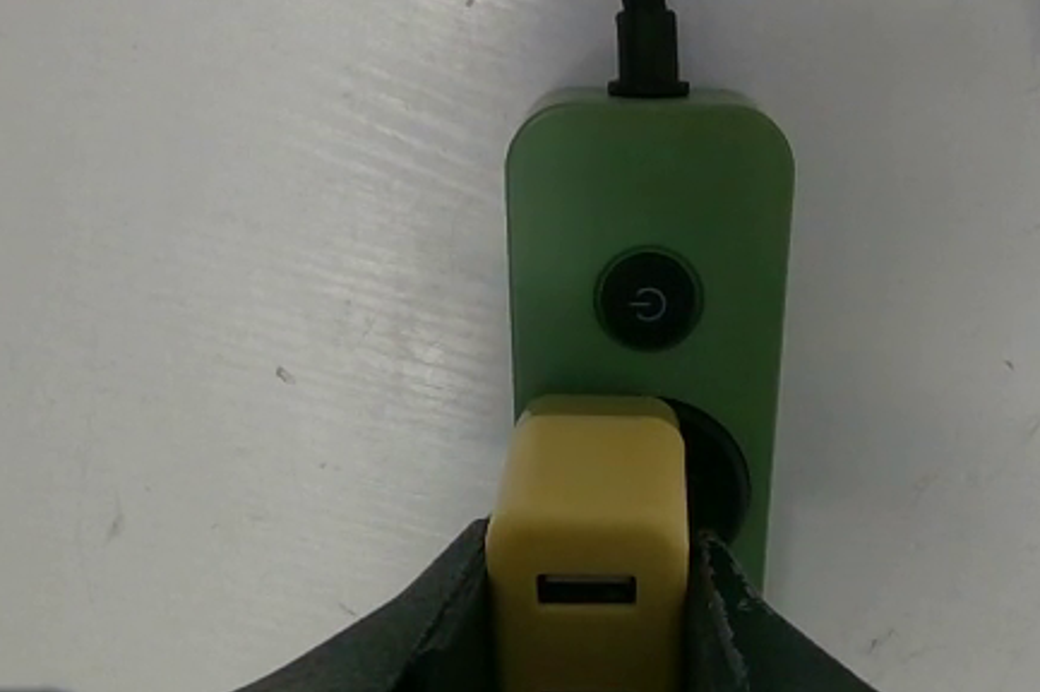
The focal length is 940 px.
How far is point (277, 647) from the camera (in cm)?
21.0
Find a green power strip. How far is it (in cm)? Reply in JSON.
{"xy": [649, 205], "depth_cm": 14.5}
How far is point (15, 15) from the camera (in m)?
0.157
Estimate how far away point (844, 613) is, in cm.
21.1
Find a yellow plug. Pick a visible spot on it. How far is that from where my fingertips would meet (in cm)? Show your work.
Where the fingertips would meet: pixel (600, 545), depth ≈ 14.9 cm
Yellow plug: pixel (589, 522), depth ≈ 12.3 cm
Ahead = object depth - fingertip depth = 12.3 - 14.9 = -2.6 cm
Right of the fingertips ≈ 0.0 cm
Down from the fingertips ≈ -0.6 cm
Distance = √(ahead² + right² + down²) = √((-2.6)² + 0.0² + (-0.6)²) = 2.7 cm
